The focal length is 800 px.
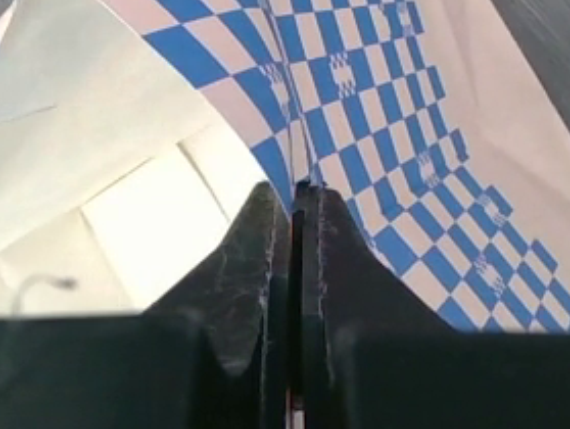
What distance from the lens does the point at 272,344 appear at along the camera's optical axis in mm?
80

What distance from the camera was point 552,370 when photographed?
0.034 meters

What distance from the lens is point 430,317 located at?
90mm

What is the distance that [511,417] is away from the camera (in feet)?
0.108

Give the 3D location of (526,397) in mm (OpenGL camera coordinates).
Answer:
(10, -7, -33)

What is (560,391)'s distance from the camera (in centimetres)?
3.4

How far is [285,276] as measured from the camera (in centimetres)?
9.9

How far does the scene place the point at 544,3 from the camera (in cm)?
45.3

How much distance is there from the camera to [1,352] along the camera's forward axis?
3.6cm

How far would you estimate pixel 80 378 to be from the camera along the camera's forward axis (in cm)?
3.5
